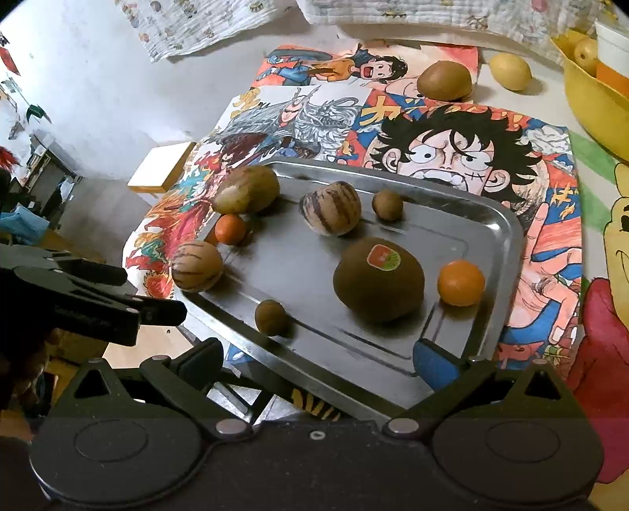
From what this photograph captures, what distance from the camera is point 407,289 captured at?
0.609 feet

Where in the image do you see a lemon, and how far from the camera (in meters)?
(510, 72), 0.257 meters

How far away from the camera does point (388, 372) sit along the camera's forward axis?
20.0cm

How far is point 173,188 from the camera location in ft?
1.35

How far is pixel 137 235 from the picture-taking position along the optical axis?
0.36 m

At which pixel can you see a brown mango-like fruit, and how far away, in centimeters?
[248,189], 28.0 centimeters

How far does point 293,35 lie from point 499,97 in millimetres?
398

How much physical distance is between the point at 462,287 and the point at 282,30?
568 millimetres

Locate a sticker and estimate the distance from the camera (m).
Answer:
[384, 258], 0.188 m

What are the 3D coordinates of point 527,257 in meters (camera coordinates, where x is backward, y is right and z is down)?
(-0.191, 0.167, -0.009)

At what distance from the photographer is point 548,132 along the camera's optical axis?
23.5 cm

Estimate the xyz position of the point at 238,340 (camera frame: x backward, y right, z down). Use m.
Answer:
(-0.243, -0.068, 0.061)

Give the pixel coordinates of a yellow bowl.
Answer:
(590, 102)

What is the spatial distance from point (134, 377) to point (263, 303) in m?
0.16

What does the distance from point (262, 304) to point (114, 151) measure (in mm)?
1951

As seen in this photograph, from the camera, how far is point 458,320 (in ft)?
0.65

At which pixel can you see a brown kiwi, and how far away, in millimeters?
[444, 81], 276 millimeters

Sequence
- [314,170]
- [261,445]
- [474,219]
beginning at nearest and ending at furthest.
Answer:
[261,445] → [474,219] → [314,170]

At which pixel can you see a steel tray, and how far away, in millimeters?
(507,224), 206 millimeters

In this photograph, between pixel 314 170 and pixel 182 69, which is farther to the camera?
pixel 182 69

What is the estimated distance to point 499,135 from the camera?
0.26 m

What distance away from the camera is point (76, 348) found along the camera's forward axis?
103.1 centimetres

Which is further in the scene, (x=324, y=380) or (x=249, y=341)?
(x=249, y=341)
